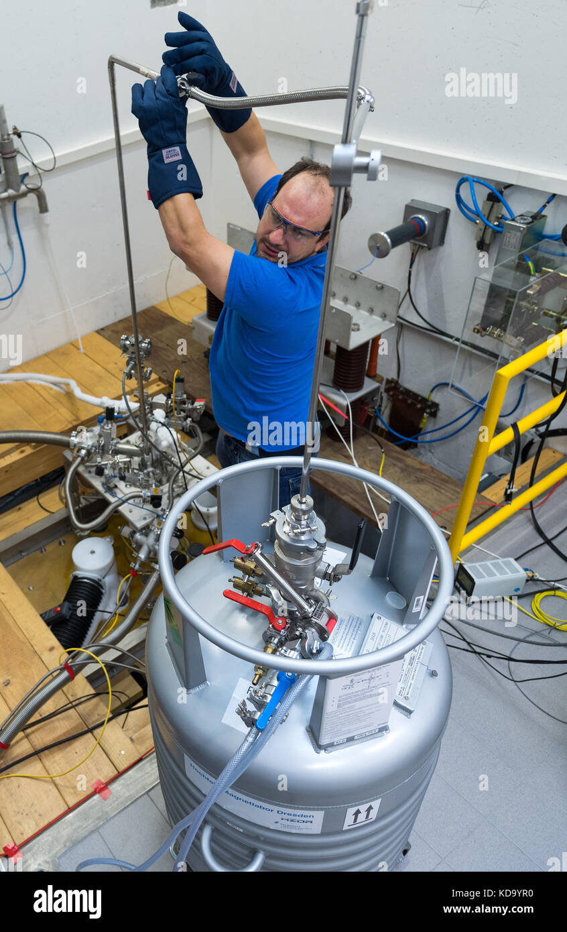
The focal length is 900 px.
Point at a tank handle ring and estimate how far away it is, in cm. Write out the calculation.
Pixel: (316, 662)
Opposite edges: (159, 551), (447, 599)
Span in pixels = sqrt((447 - 159)**2 + (599 - 551)**2) = 292 px
Actual span ~ 49.7 cm
Distance = focal length * actual span / span in pixels = 900 * 49.7 / 292 = 153.2 cm
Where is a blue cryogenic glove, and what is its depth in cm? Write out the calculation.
Pixel: (165, 138)
Opposite edges: (164, 65), (175, 192)
Span in pixels = sqrt((175 - 164)**2 + (192 - 65)**2) = 127 px
Actual span ~ 31.0 cm
Distance = focal length * actual span / span in pixels = 900 * 31.0 / 127 = 219.7 cm
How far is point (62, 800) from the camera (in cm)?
256.2
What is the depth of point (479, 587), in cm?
299.9
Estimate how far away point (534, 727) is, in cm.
269.9
